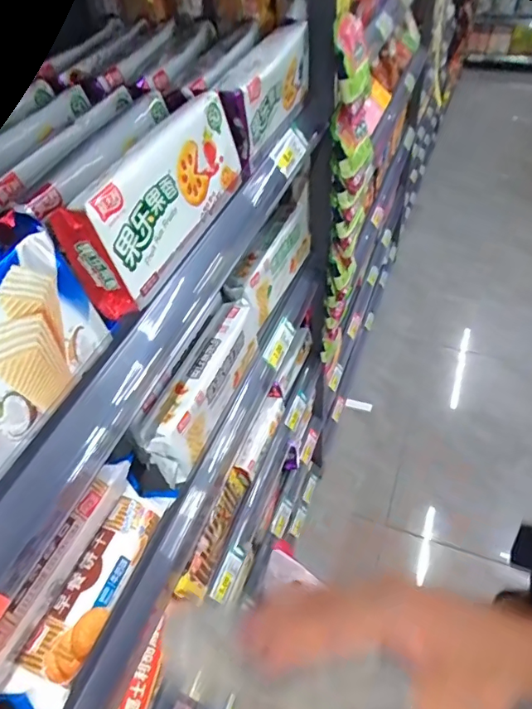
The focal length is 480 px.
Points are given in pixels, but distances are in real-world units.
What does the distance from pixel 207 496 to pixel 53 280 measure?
1.618 ft

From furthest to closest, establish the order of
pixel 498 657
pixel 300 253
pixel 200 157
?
pixel 300 253, pixel 200 157, pixel 498 657

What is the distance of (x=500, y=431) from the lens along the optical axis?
5.016ft

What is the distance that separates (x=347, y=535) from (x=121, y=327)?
114.7 cm

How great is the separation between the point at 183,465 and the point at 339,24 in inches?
22.70

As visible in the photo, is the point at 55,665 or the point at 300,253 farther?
the point at 300,253

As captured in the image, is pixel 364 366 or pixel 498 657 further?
pixel 364 366

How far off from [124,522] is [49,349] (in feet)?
0.805

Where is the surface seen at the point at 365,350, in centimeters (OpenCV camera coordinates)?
(35.0, -1.3, 169.4)

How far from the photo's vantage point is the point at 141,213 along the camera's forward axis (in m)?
0.391

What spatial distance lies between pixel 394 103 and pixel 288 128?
76.8 centimetres

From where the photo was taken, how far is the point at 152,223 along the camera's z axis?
40.4 centimetres

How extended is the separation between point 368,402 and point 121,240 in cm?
128.7

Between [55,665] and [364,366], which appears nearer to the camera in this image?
[55,665]

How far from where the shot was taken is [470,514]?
1.401 metres

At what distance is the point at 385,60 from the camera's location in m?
1.187

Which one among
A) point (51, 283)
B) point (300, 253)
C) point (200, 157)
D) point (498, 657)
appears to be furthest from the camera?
point (300, 253)

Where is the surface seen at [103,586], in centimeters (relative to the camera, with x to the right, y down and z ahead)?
(-15.8, 22.7, 46.8)

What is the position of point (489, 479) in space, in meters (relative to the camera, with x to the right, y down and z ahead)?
(0.651, 0.364, 1.398)

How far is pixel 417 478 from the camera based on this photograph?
1451 millimetres

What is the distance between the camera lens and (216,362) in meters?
0.587

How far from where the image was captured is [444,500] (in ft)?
4.651

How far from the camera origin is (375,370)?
1657mm
